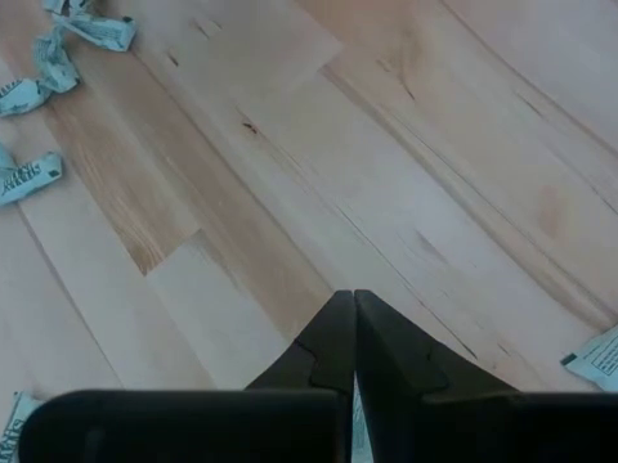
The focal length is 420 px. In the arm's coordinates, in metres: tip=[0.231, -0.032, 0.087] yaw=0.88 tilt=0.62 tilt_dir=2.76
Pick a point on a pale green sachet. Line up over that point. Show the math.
Pale green sachet: at (9, 184)
Going straight down, the gripper lands at: (379, 319)
Error right in the picture: about -0.229 m
Error up in the picture: about 0.086 m
Picture right, in the arm's axes = (cos(yaw), sin(yaw)) = (cos(0.88), sin(0.88)) = (0.637, 0.771)
Picture up, in the arm's axes = (-sin(yaw), cos(yaw)) = (-0.771, 0.637)
Move = error right * picture right + error up * picture up = -0.229 * (0.637, 0.771) + 0.086 * (-0.771, 0.637) = (-0.212, -0.122) m
Target = tip + move = (0.231, -0.032) + (-0.212, -0.122) = (0.019, -0.154) m
Distance to move = sqrt((-0.212)^2 + (-0.122)^2) = 0.245 m
Lined up before the move (within 0.02 m)? 0.245 >= 0.02, so no
